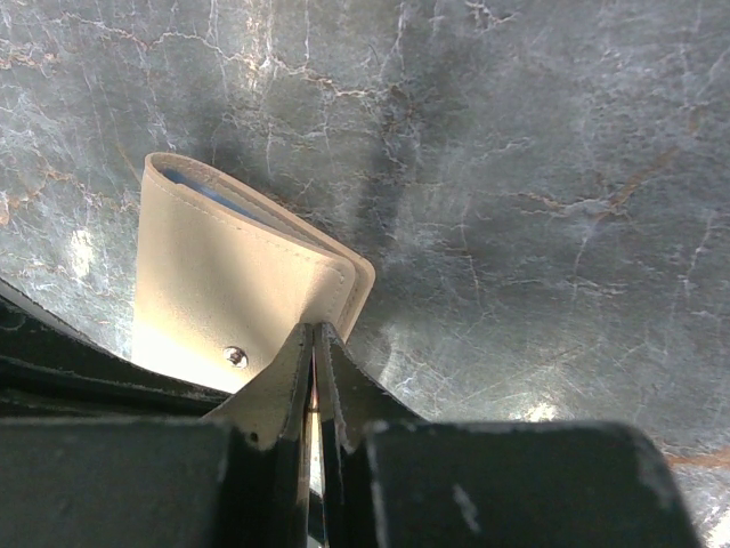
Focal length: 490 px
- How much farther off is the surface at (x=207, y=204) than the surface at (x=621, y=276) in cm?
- 2.7 cm
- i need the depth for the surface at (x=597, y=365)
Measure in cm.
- 12.3 cm
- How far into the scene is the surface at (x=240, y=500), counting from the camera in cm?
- 3.9 cm
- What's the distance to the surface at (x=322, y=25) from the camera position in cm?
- 11.8 cm
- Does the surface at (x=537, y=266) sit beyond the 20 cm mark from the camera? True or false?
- false
